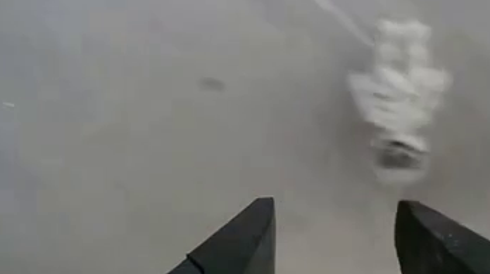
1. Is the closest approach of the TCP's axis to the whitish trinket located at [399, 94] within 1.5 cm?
nope
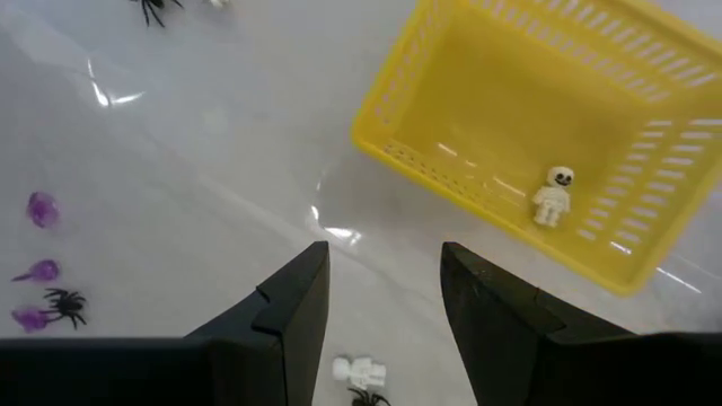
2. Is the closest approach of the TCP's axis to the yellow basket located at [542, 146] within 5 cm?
nope
